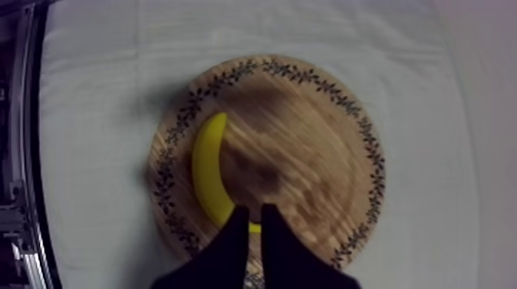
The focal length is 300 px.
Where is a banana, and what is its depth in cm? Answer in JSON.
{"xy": [205, 165], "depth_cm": 31.5}
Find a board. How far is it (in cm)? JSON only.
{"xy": [308, 147], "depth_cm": 37.3}
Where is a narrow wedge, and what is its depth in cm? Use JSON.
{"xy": [211, 186], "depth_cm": 31.4}
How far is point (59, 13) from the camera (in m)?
0.310
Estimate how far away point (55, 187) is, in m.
0.294
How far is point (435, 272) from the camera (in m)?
0.407
